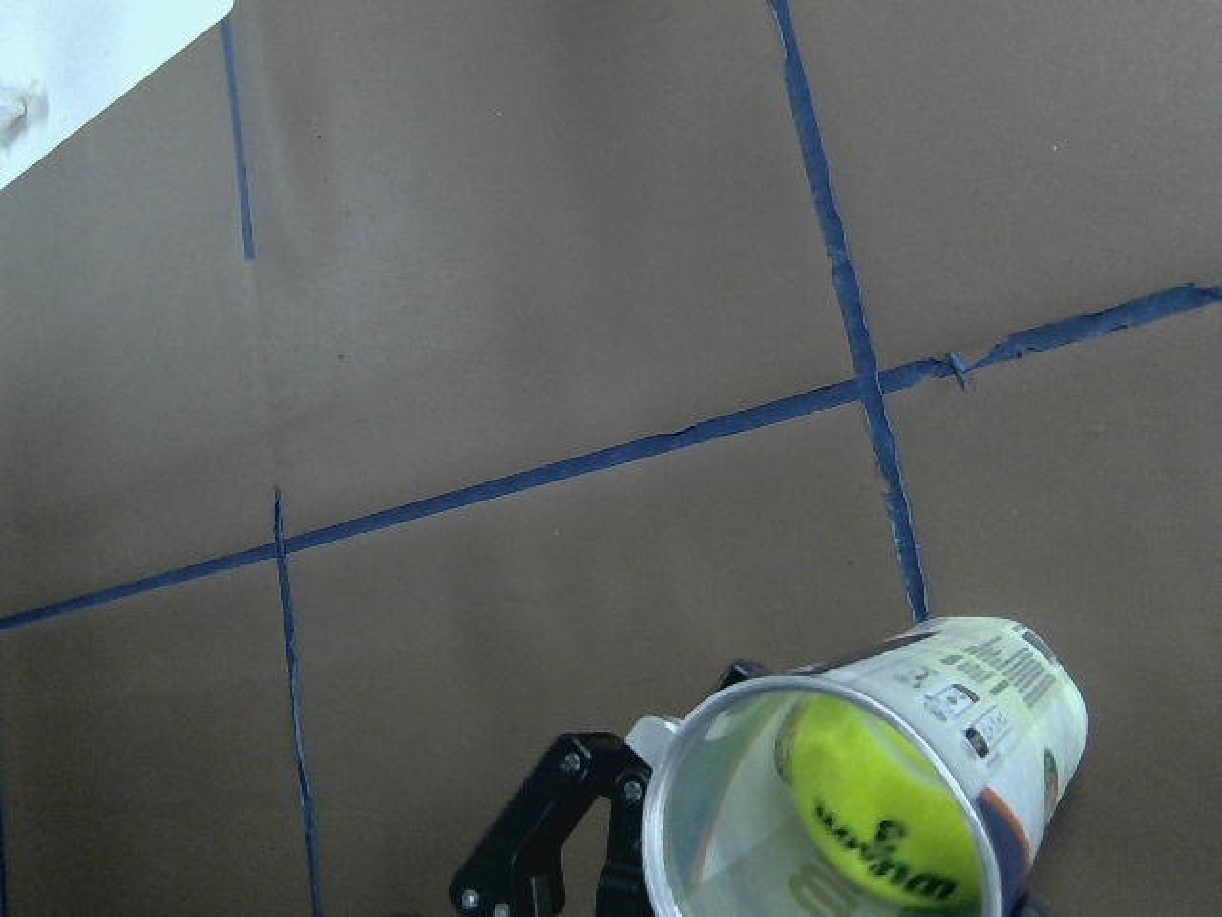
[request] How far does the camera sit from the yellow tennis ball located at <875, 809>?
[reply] 22.9 centimeters
